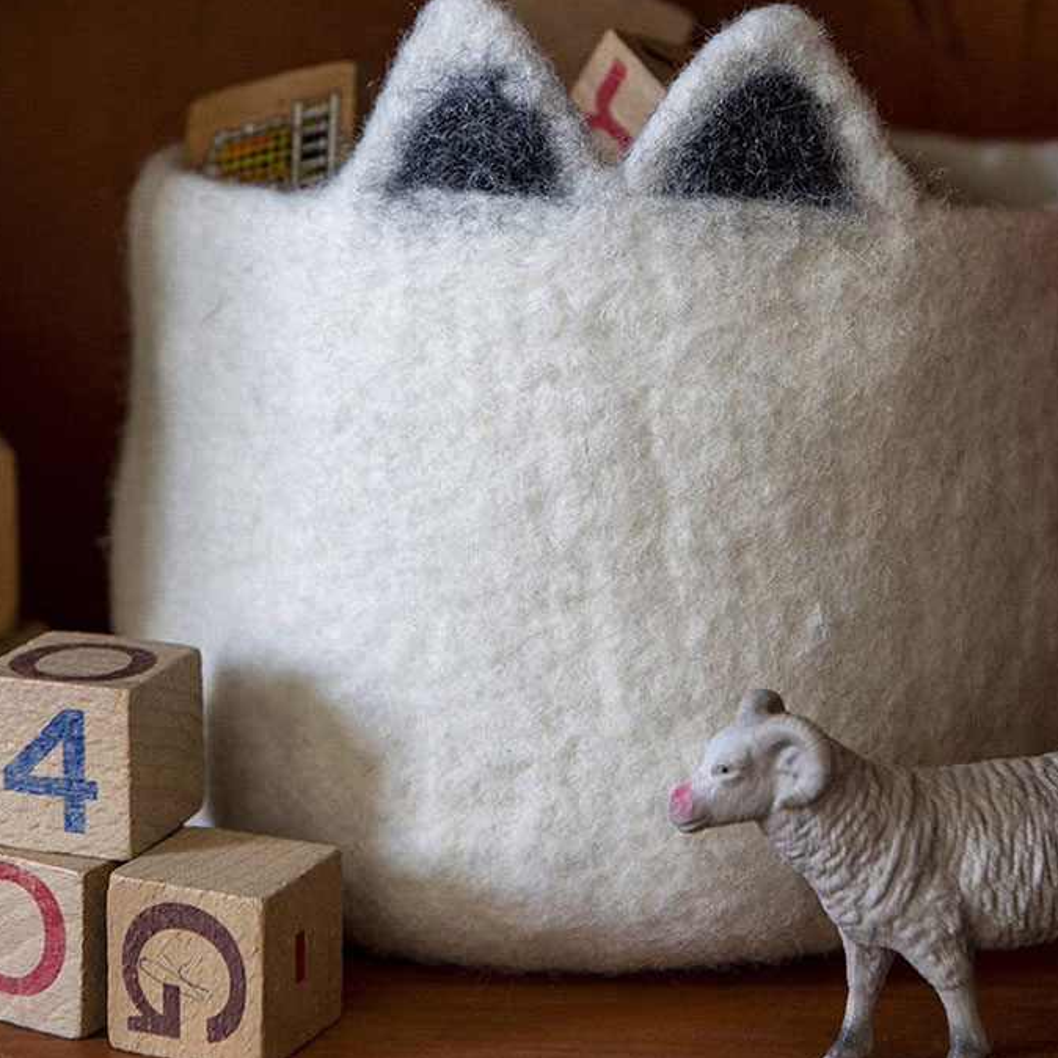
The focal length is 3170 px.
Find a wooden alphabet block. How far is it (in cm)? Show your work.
Position in the image: (225, 948)
Opposite edges: (109, 1041), (338, 857)
Span in the image = sqrt((338 - 109)^2 + (1041 - 857)^2) = 294 px
Physical span ≈ 5.0 cm
Depth = focal length * physical span / span in the image = 3170 * 5.0 / 294 = 53.9 cm
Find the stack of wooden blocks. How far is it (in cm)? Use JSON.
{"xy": [126, 870], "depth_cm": 54.7}
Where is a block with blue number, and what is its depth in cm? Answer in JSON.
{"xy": [87, 743], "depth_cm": 55.3}
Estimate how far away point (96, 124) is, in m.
0.727
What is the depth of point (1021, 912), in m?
0.531
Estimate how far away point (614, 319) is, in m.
0.551
